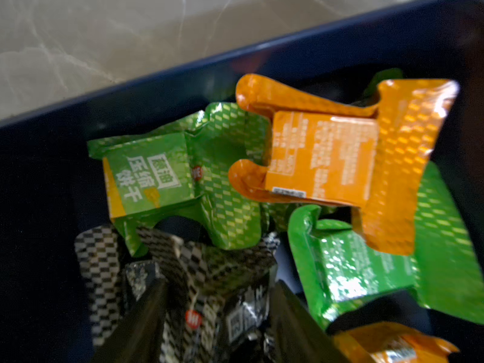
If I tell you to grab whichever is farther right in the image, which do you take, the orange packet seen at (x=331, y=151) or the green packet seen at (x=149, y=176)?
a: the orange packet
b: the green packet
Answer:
a
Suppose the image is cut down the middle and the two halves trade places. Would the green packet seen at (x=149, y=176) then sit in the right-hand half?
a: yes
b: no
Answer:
a
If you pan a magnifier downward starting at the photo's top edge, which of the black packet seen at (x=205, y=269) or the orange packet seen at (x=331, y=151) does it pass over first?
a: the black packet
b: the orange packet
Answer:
b
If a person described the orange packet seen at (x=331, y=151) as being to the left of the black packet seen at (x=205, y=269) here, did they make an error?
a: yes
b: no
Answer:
a
